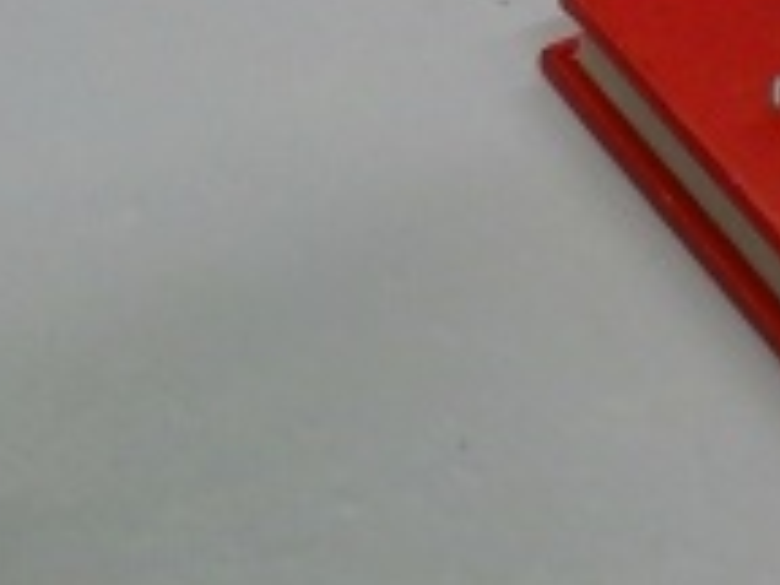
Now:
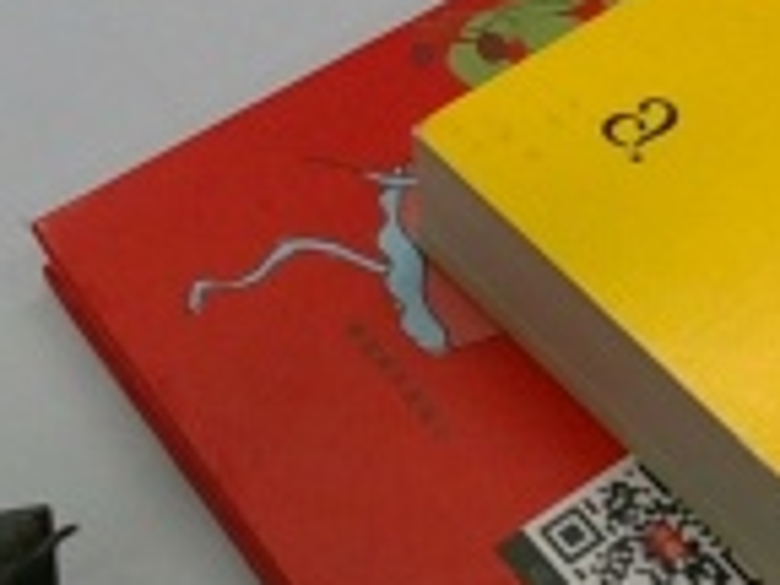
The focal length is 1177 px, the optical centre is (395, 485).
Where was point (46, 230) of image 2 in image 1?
[582, 0]
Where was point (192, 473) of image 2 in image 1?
[756, 294]
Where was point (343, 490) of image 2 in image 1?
out of view
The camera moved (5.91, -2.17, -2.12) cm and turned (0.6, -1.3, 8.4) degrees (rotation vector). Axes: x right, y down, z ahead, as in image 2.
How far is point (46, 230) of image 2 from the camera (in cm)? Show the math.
In image 1: (582, 0)
Lens distortion: small
Without the rotation = (582, 0) rotated by (-0.6, 1.3, -8.4) degrees = (536, -11)
Parallax in x = 536 - 46 = 490 px
Pixels from centre = 536 - 395 = 141 px
Depth = (focal length × move right - pixels from centre × move ahead) / parallax = (1177 × 5.91 - 141 × (-2.12)) / 490 = (6956.07 - (-298.92)) / 490 = 7254.99 / 490 = 14.8 cm
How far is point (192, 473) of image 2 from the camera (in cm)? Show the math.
In image 1: (756, 294)
Lens distortion: small
Without the rotation = (756, 294) rotated by (-0.6, 1.3, -8.4) degrees = (753, 252)
Parallax in x = 753 - 192 = 561 px
Pixels from centre = 753 - 395 = 358 px
Depth = (focal length × move right - pixels from centre × move ahead) / parallax = (1177 × 5.91 - 358 × (-2.12)) / 561 = (6956.07 - (-758.96)) / 561 = 7715.03 / 561 = 13.8 cm
